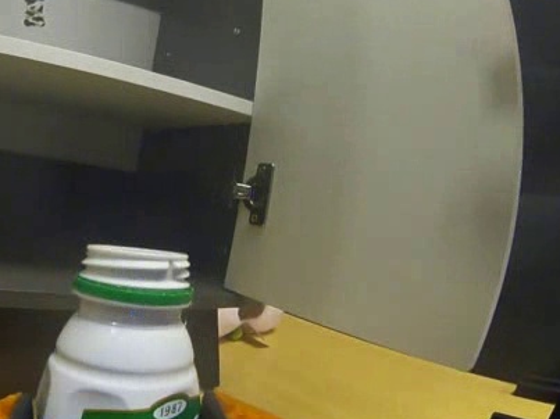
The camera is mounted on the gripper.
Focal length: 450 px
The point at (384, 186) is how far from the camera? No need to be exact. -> Close to 32 cm.
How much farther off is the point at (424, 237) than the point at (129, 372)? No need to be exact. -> Close to 18 cm.
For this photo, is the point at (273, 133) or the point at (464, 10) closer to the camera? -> The point at (464, 10) is closer.
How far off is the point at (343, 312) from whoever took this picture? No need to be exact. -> About 33 cm from the camera.
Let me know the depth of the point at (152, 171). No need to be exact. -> 56 cm from the camera.
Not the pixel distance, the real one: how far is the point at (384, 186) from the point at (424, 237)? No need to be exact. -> Best guess: 5 cm.
